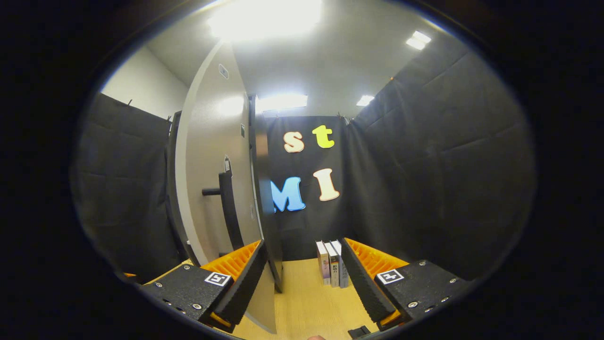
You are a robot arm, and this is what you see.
Point (390,233): less than 59 centimeters from camera? True or false? Answer: false
For this image, determine the depth of point (234,110). Give it in cm. Answer: 31.2 centimeters
Is point (373,109) more than 200 centimeters from where the picture was taken? True or false? Answer: false
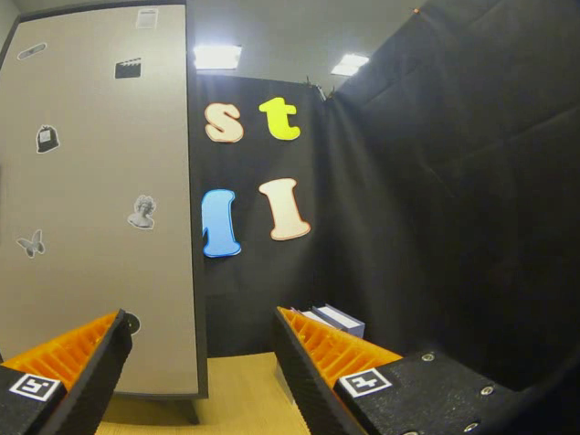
Point (25,139): less than 67 centimeters from camera? True or false? Answer: true
For this image, determine the depth of point (81,363). Give it in cm. Answer: 8.7 centimeters
Is point (313,139) more than 350 centimeters from where the picture was taken? True or false? Answer: false
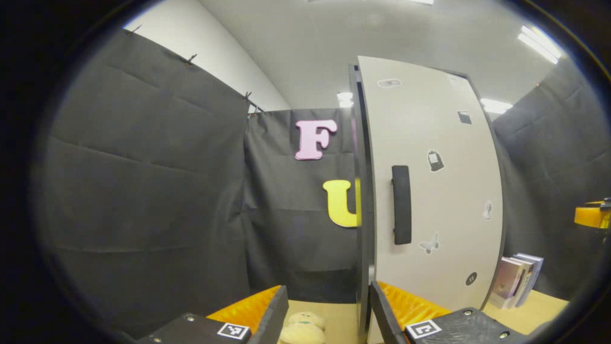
Point (276,153): less than 60 centimeters from camera? True or false? Answer: false
For this image, determine the depth of point (285,197). Give it in cm. Answer: 125.2 centimeters
Is point (292,237) more than 200 centimeters from where the picture was taken? True or false? Answer: false
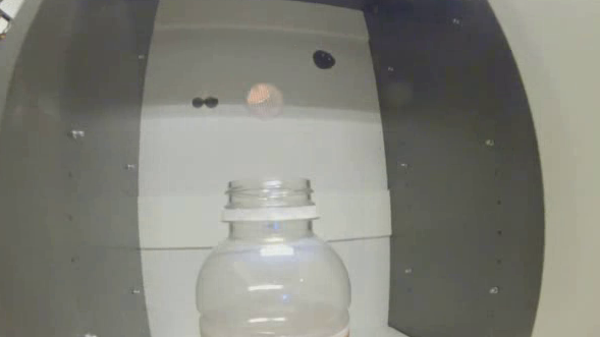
Point (361,284): less than 20 centimeters from camera? True or false? Answer: false
For this image, determine the depth of point (168,77). Give it in cm. Answer: 40.1 centimeters
Is point (378,130) more than 22 centimeters from where the picture was taken? True or false? Answer: true
